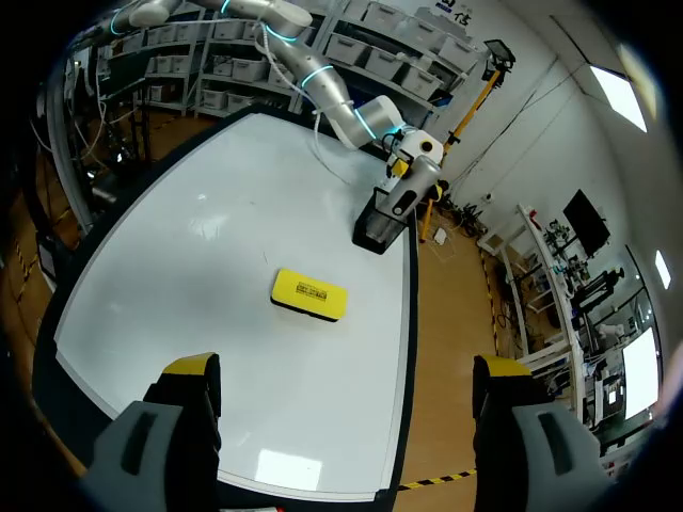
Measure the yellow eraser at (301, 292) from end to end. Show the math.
True size ≈ 11.0 cm
Endpoints: (274, 284), (345, 307)
Size in the image = √((345 − 274)² + (307 − 284)²) = 75 px
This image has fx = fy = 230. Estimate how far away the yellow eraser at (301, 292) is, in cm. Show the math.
Distance = focal length × true size / size in the image = 230 × 11.0 / 75 = 33.7 cm
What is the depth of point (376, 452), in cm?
23.7
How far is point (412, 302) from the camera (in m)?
0.422
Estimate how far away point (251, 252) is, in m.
0.345
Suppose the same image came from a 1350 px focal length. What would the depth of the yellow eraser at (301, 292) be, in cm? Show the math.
Distance = focal length × true size / size in the image = 1350 × 11.0 / 75 = 198.0 cm
